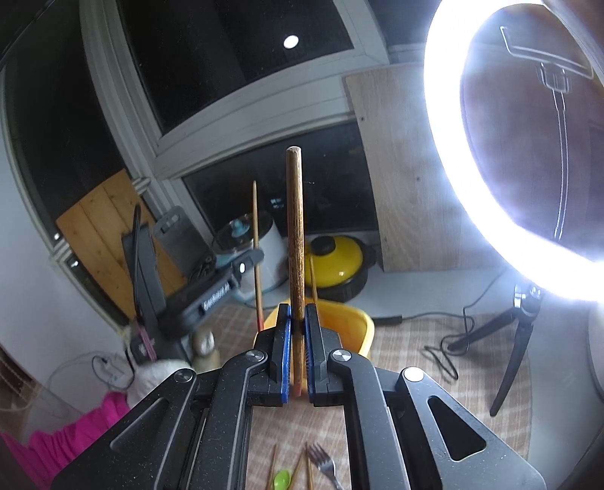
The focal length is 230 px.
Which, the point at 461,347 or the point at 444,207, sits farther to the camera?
the point at 444,207

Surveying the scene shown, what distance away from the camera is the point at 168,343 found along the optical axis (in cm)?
16.9

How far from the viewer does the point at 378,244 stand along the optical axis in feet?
1.878

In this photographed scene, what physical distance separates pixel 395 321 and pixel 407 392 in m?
0.358

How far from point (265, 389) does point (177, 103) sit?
2.271ft

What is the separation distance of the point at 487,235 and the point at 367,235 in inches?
17.53

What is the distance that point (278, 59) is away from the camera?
0.353 metres

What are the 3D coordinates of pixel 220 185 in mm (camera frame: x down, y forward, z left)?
(-203, 671, 239)

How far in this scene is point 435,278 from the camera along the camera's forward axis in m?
0.434

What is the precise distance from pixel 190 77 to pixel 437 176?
2.020ft

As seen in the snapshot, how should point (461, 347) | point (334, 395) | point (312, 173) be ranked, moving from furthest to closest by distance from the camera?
point (312, 173) > point (461, 347) > point (334, 395)

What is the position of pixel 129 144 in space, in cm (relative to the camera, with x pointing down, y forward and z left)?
(-34.2, 54.0, 53.8)

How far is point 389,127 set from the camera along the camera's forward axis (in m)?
0.338

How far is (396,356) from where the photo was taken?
0.337 meters

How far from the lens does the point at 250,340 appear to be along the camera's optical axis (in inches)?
18.49

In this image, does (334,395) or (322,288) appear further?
(322,288)

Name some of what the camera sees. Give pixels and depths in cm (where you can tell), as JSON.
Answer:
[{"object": "green spoon", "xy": [281, 479]}, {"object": "yellow container", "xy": [359, 328], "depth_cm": 28.1}, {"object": "fork", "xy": [321, 464]}, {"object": "checked cloth", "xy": [415, 358], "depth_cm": 32.0}]

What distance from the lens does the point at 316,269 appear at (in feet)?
1.438
